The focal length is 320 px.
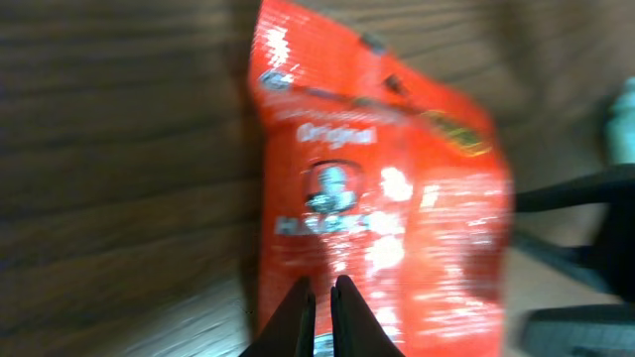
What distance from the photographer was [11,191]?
0.283 ft

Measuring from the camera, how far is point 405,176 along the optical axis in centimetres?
11.1

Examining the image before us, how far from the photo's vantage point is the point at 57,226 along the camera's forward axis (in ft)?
0.297

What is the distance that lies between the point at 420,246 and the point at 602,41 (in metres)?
0.271

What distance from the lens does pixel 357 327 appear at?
6.3 centimetres

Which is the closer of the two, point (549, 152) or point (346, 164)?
point (346, 164)

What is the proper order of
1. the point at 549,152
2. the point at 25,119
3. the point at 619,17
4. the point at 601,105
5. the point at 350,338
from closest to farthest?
the point at 350,338 → the point at 25,119 → the point at 549,152 → the point at 601,105 → the point at 619,17

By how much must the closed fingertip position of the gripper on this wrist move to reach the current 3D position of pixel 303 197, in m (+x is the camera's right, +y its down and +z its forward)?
(-0.004, -0.028, 0.003)

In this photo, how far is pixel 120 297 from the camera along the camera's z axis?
0.318ft

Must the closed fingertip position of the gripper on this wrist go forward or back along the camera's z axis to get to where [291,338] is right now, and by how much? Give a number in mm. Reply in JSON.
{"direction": "back", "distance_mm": 35}

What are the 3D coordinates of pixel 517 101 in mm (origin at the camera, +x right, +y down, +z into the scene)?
(121, -47, 197)

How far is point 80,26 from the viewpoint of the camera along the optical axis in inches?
3.75

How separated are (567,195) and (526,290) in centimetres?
7.2

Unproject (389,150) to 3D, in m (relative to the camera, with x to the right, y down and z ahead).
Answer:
(0.023, -0.010, 0.109)

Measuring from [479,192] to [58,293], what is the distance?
0.455 ft

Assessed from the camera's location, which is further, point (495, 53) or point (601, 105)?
point (601, 105)

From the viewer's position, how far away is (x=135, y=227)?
100mm

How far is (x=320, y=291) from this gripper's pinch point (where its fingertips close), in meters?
0.002

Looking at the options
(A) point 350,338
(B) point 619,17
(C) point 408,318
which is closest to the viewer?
(A) point 350,338

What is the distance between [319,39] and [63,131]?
0.283 ft

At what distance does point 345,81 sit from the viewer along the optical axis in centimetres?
11.5

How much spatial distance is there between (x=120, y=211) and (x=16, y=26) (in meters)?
0.058

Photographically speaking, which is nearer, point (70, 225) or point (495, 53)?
point (70, 225)

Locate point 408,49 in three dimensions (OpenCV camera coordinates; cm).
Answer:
(4.3, -6.3, 15.6)

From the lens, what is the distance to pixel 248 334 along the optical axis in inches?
4.49

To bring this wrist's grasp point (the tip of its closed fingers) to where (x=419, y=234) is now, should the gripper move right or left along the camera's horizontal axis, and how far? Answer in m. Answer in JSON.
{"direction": "right", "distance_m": 0.037}
